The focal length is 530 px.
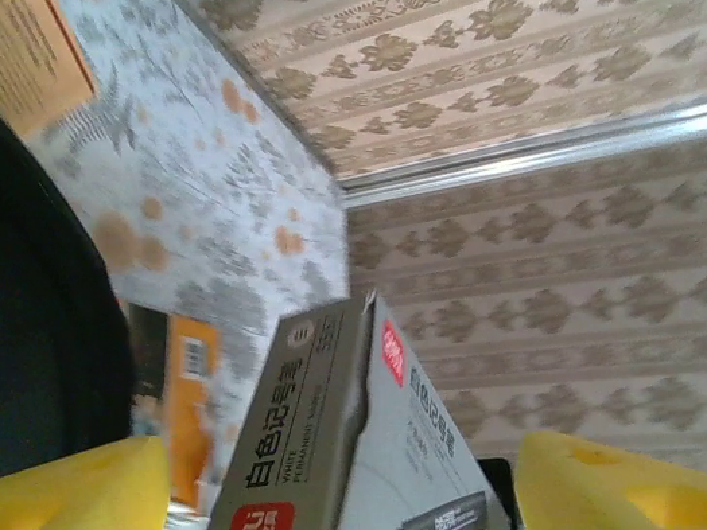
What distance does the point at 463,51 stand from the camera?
2.148 feet

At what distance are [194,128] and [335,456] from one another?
0.46 meters

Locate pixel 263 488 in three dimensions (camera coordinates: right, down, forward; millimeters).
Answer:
(-20, 49, 114)

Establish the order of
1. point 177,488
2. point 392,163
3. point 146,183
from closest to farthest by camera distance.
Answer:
point 177,488, point 146,183, point 392,163

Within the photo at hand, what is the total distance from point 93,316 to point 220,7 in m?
0.46

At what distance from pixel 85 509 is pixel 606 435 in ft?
2.51

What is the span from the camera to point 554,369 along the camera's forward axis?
2.470 ft

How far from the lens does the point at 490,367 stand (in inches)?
30.86

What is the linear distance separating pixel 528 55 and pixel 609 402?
0.47m

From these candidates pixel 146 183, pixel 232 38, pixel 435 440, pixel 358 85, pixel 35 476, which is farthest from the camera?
pixel 358 85

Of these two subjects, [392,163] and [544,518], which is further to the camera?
[392,163]

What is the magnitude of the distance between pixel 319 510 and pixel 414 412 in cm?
5.7

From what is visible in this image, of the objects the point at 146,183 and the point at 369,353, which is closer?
the point at 369,353

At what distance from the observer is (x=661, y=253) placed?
750 millimetres

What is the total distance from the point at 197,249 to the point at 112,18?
20.6cm

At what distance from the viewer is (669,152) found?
0.79 meters

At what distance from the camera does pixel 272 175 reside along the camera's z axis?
65.5 centimetres

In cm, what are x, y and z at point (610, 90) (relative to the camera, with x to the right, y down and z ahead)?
(35.7, -24.3, 73.8)

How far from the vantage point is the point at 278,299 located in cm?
61.7

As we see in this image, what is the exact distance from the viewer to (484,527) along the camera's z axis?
199 millimetres

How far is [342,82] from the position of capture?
0.70 m

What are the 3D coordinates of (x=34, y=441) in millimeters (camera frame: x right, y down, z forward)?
(-127, 70, 201)

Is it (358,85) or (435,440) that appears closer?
(435,440)
